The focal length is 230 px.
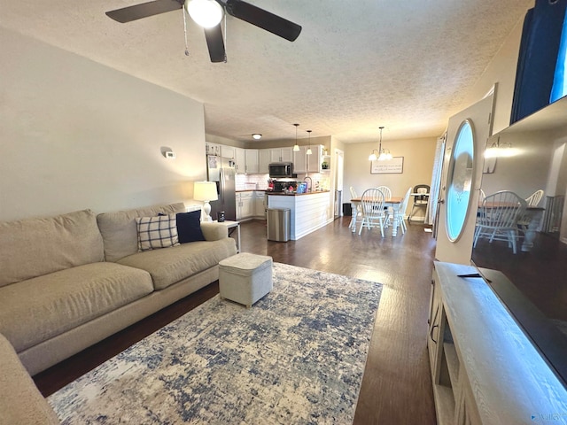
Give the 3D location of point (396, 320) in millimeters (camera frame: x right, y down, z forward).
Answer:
(974, 928, 1964)

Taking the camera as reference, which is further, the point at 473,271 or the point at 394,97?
the point at 394,97

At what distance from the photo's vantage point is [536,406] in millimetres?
615

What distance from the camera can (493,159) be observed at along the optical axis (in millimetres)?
1242

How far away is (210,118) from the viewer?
4.31m

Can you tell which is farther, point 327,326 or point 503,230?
point 327,326

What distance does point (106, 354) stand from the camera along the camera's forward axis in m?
1.58

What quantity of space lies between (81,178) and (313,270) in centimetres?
273

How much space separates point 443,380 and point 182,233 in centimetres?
256

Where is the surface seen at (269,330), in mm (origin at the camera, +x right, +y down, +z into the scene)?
(-108, 932, 1795)

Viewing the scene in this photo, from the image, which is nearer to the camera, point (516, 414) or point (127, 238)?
point (516, 414)

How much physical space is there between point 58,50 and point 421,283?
14.2 ft

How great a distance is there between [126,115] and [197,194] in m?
1.20

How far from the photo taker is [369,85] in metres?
2.79

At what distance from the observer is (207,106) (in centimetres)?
366

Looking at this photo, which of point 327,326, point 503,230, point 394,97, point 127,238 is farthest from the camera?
point 394,97

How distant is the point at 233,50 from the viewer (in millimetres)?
2072

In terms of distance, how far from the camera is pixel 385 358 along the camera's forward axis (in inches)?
60.9

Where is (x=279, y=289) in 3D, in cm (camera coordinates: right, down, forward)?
(-4, 83, 245)

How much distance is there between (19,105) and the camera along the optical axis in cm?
188

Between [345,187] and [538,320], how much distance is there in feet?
22.7

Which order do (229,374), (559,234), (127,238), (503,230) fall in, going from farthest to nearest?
(127,238), (229,374), (503,230), (559,234)

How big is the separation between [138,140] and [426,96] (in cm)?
381
